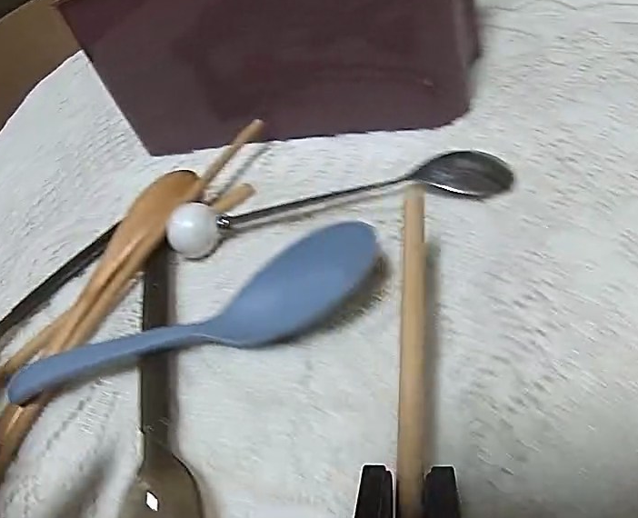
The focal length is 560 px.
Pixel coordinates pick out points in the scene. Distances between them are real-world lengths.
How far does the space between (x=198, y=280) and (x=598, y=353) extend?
14.8 centimetres

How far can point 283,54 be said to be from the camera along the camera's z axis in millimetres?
225

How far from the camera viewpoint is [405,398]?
0.149 meters

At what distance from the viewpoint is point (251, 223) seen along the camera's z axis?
0.755 ft

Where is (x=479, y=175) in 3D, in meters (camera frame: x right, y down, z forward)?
(0.059, -0.032, 0.203)

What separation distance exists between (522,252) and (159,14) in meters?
0.181

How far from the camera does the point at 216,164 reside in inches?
9.89

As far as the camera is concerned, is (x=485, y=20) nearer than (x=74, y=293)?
No

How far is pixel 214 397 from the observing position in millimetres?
177

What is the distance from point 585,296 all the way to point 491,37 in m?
0.175

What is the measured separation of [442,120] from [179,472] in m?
0.170

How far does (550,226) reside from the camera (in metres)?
0.177

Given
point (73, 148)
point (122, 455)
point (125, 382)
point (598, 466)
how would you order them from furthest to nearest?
point (73, 148) → point (125, 382) → point (122, 455) → point (598, 466)

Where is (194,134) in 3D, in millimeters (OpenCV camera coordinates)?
(-64, -64, 278)

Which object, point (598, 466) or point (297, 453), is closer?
point (598, 466)

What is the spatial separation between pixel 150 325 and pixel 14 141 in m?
0.331

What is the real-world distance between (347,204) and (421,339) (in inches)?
2.95

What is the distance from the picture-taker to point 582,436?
0.127 metres

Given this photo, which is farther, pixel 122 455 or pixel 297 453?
pixel 122 455

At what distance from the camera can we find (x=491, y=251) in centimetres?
17.8

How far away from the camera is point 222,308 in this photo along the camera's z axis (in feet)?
0.667

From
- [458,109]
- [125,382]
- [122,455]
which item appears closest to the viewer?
[122,455]

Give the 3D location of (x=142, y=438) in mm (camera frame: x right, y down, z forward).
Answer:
(-61, 57, 174)
